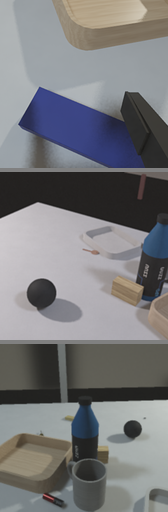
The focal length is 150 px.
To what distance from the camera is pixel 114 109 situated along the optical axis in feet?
0.620

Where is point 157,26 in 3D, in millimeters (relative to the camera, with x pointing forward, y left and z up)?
(229, -103, 82)

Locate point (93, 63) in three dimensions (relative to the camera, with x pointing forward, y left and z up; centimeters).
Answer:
(21.6, -1.3, 2.9)

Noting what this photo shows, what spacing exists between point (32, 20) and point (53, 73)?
10.1cm

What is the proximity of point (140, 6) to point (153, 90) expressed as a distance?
16.6 centimetres

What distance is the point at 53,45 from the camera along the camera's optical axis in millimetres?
218

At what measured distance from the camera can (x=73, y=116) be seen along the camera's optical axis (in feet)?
0.500

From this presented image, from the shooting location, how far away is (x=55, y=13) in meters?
0.249

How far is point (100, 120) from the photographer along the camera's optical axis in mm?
156

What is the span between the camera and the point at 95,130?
15.0cm

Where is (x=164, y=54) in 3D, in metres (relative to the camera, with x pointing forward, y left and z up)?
(0.246, -0.121, 0.045)

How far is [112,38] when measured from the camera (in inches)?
8.59

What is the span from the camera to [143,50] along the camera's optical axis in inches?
9.53

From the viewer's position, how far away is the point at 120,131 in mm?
154
